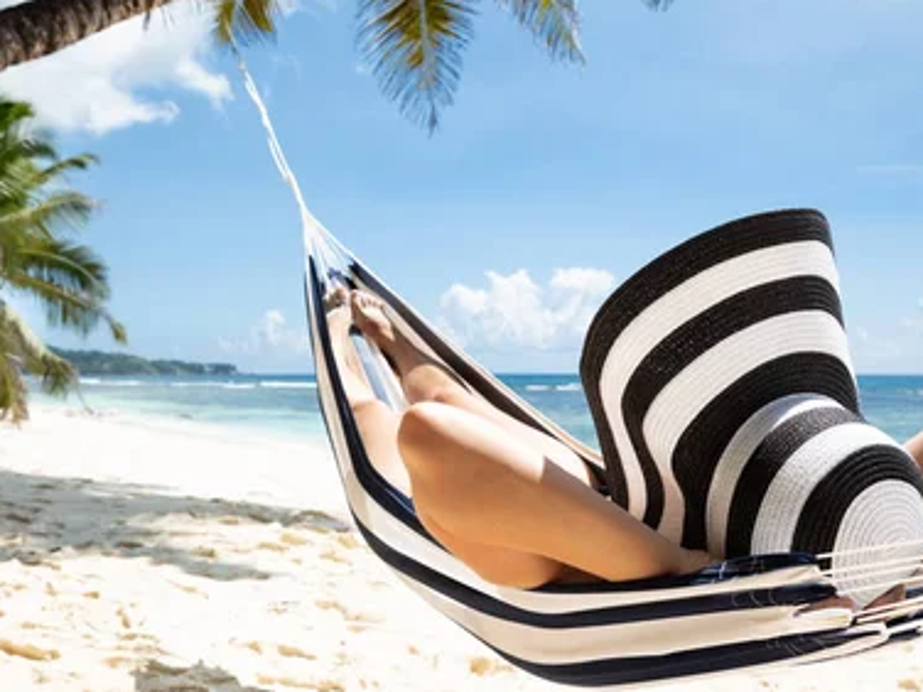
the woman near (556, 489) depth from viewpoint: 1332 millimeters.
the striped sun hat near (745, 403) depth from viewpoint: 1357 millimeters.
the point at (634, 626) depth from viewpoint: 1346 millimeters.
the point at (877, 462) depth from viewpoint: 1282 millimeters.
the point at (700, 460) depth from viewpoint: 1353 millimeters.
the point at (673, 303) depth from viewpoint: 1363 millimeters.
